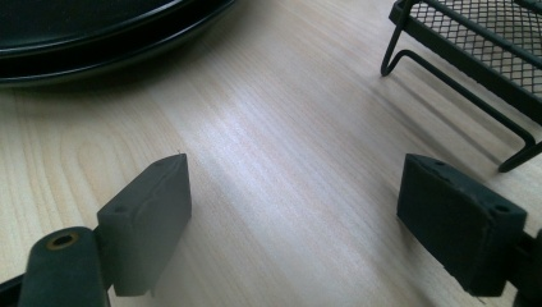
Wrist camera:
### Where along the depth axis is point (x=527, y=134), counting from the camera?
Measured from the camera, point (x=527, y=134) is 10.1 cm away.

### What is the true 3D distance from point (x=286, y=198) to point (x=284, y=287)?
The straight-line distance between point (x=286, y=198) and point (x=284, y=287) is 3.0 cm.

### Distance of point (x=284, y=287) from the lens?
The depth of point (x=284, y=287) is 9.1 cm.

